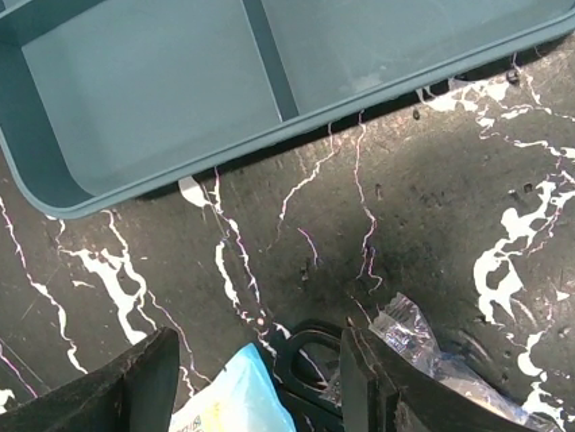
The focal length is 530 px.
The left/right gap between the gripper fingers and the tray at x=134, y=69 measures 5 cm left.
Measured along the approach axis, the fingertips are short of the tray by 11 cm.
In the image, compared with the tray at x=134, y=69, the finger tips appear lower.
